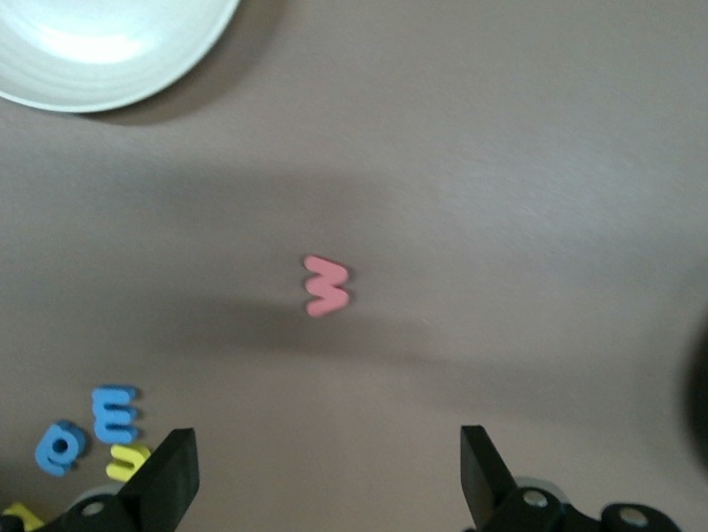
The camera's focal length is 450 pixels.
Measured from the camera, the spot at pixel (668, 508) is 0.285 m away.
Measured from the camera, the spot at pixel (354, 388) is 0.280 m away.
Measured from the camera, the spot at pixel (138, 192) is 0.265 m away.
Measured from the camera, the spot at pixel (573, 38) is 0.243 m away.
